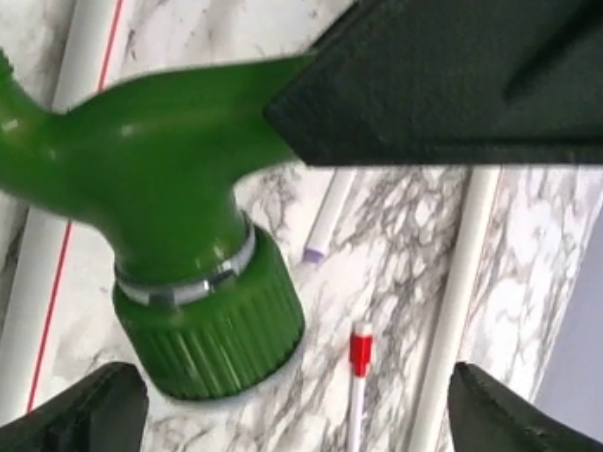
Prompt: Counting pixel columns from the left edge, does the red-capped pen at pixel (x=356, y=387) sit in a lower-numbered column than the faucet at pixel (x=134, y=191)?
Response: no

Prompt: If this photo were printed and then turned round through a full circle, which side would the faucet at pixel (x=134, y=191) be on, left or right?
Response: left

